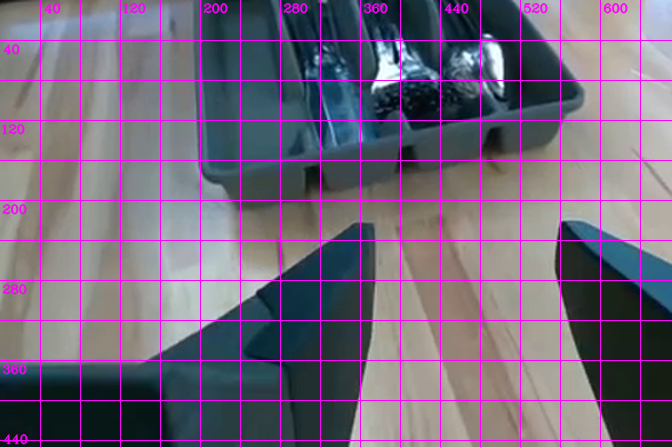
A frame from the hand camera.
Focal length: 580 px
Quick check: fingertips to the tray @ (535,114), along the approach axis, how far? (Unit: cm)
24.7 cm from the fingertips.

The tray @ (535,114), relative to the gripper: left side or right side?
My answer: right.

